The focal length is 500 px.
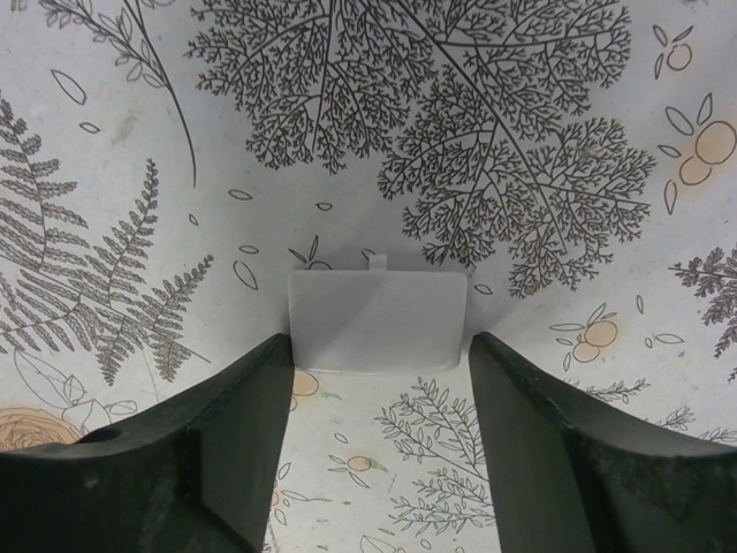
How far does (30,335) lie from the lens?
15.0 centimetres

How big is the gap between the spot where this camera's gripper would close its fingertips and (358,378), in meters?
0.016

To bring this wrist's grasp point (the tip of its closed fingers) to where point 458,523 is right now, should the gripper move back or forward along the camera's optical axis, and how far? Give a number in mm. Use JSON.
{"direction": "forward", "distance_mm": 47}

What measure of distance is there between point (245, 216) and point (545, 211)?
0.078 m

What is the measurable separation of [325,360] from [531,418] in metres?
0.075

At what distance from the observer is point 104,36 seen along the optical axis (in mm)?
109

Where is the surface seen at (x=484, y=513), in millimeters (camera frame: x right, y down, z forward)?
(46, 93, 192)

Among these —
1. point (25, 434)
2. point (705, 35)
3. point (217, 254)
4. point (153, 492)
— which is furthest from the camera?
point (25, 434)

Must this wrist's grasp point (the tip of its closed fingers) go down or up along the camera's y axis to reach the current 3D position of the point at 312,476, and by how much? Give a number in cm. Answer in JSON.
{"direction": "down", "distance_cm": 5.3}

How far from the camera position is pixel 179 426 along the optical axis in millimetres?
79

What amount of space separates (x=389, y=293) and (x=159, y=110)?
0.238 ft

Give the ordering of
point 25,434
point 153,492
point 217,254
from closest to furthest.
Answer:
1. point 153,492
2. point 217,254
3. point 25,434

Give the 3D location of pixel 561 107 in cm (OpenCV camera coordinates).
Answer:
(4.5, -4.0, 11.5)

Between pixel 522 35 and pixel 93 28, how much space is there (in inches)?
3.65

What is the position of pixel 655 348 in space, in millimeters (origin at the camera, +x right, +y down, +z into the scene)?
(89, 22, 151)

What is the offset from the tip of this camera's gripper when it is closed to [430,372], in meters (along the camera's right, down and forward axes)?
(0.015, 0.009, 0.001)

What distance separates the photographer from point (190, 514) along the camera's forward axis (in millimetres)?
72

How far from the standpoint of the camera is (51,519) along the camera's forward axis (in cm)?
4.8

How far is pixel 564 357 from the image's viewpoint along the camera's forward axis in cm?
15.3

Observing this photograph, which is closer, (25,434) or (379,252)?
(379,252)

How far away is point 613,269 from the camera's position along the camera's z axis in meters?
0.137

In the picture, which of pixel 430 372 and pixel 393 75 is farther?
pixel 430 372

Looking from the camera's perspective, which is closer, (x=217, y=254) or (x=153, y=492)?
(x=153, y=492)

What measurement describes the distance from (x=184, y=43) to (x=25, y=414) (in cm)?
13.4

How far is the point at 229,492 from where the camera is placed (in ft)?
0.292

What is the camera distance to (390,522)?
19.5cm
